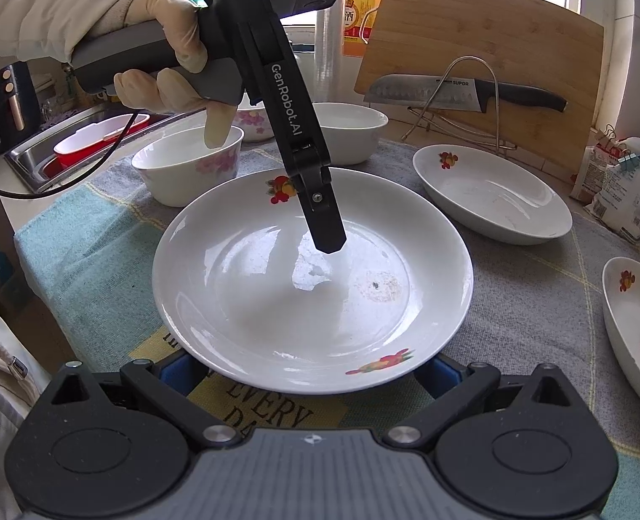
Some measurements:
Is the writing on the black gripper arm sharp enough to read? Yes, it's readable
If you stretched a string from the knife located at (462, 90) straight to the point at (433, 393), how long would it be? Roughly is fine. About 40 cm.
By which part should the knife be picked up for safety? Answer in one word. Handle
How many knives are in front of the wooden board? Just one
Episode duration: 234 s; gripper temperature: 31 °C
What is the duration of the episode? 234 s
